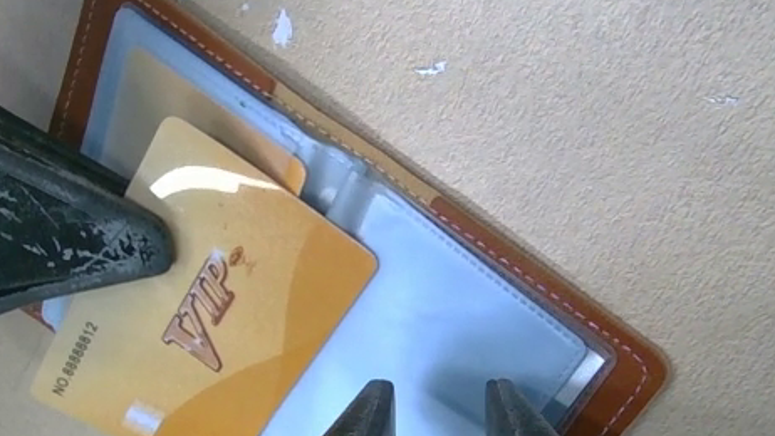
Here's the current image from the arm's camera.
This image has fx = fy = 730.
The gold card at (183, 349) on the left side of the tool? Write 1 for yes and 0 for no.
1

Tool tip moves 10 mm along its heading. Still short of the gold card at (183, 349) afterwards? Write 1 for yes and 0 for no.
1

